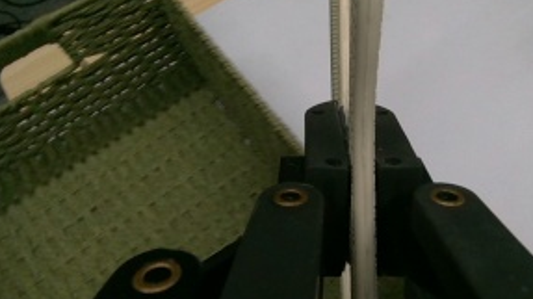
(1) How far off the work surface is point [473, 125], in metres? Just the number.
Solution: 0.000
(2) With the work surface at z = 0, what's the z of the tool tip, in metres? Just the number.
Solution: 0.225
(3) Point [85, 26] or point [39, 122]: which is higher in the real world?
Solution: point [85, 26]
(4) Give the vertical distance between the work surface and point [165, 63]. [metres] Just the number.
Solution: 0.015
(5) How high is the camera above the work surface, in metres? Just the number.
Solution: 0.327
